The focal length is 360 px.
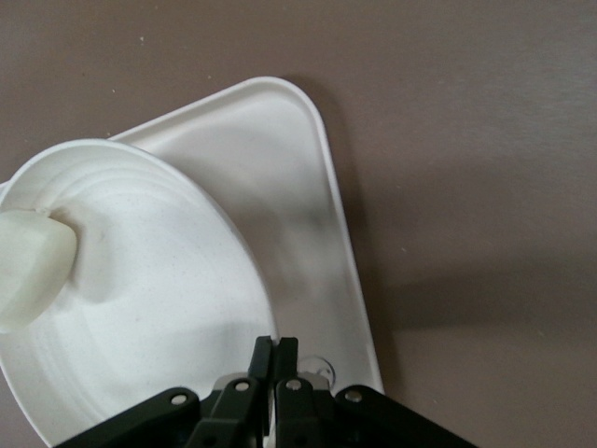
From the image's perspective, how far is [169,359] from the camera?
0.661 feet

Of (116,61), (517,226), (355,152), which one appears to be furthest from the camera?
(116,61)

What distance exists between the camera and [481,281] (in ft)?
0.56

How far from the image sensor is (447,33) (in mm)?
158

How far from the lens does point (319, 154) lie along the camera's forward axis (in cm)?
18.6

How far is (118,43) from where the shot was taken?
0.23 m

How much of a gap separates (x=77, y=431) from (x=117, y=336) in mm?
59

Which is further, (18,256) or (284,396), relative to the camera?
(18,256)

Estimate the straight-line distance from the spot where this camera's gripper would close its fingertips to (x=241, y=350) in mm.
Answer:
29

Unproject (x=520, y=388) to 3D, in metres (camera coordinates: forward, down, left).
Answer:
(0.170, 0.078, -0.105)

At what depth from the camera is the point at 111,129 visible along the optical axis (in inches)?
9.71

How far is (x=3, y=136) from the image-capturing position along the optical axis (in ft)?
0.97

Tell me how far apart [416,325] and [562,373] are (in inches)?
2.57

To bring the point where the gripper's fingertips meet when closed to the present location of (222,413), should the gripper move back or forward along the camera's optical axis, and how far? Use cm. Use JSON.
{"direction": "back", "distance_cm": 6.3}

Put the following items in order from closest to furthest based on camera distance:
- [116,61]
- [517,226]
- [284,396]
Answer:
[284,396], [517,226], [116,61]

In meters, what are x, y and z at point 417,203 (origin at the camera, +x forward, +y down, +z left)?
(0.175, -0.010, -0.057)

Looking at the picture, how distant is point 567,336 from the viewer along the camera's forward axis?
0.16 m

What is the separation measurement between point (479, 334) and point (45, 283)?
22.8 cm

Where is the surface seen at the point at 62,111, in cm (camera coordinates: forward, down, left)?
(26.4, -8.4, 17.6)

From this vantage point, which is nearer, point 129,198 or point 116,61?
point 129,198

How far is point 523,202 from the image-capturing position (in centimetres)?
15.7

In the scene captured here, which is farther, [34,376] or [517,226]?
[34,376]

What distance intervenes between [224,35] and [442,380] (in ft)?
0.72

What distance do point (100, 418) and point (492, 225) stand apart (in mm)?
240

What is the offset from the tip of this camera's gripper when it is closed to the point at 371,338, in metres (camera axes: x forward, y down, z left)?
(0.028, 0.000, -0.049)

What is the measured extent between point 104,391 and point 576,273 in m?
0.26

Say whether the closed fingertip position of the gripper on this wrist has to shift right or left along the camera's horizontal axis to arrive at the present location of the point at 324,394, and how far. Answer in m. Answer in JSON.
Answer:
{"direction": "right", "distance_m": 0.019}
